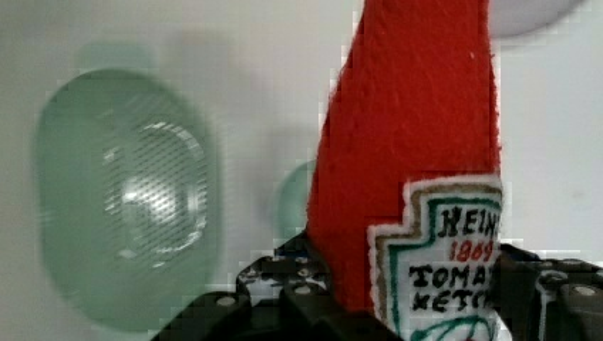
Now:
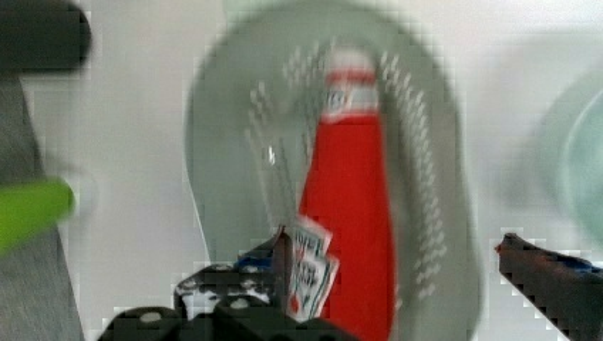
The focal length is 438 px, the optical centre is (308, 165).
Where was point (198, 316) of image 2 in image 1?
on the gripper
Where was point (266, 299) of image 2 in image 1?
on the gripper
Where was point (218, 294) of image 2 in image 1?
on the gripper
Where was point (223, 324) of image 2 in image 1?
on the gripper
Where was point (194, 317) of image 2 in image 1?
on the gripper
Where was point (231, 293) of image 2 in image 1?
on the gripper
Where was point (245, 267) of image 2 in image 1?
on the gripper
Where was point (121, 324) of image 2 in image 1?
on the gripper
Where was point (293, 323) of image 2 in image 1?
on the gripper
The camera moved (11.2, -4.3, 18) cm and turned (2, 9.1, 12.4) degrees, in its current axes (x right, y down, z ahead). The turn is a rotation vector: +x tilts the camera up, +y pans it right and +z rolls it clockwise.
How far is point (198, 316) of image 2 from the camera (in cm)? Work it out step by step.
In image 1: it moves with the camera, so can't triangulate
Depth ≈ 10.2 cm
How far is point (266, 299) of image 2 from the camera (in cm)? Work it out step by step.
In image 1: it moves with the camera, so can't triangulate
Depth ≈ 10.8 cm
